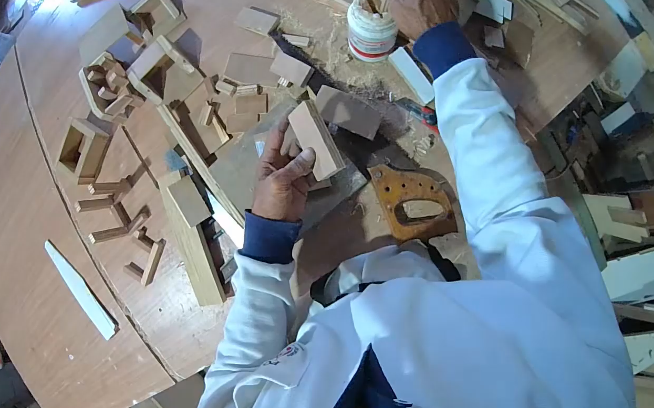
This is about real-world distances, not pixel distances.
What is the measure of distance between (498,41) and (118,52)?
0.762 metres

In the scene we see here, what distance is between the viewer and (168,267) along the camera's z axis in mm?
568

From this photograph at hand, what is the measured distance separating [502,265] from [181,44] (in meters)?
0.663

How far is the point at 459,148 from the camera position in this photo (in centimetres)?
34.6

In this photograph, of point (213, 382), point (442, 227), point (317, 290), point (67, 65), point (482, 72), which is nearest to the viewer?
point (482, 72)

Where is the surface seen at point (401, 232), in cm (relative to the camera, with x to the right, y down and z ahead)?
(11.8, 4.4, 50.0)

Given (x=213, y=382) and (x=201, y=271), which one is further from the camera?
(x=201, y=271)

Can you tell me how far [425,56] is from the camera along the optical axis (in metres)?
0.331

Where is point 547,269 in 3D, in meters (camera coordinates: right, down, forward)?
(0.186, 0.051, 0.220)

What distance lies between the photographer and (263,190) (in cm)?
37.4

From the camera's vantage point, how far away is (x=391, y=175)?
504 millimetres

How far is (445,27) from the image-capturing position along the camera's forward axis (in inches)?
12.09

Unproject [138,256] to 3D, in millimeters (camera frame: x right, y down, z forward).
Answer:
(-385, 106, 576)

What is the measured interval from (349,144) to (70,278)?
2.355 ft

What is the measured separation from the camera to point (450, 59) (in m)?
0.313

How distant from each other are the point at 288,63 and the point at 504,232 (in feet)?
1.359

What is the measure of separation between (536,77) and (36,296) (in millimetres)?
1321

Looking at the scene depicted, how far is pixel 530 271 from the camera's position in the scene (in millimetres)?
231

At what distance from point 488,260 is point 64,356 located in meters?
1.020

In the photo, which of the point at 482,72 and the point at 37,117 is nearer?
the point at 482,72

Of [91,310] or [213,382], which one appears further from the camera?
[91,310]

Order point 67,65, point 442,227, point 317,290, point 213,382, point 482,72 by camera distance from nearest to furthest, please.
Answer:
point 482,72, point 213,382, point 317,290, point 442,227, point 67,65

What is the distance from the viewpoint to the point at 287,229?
0.396 m
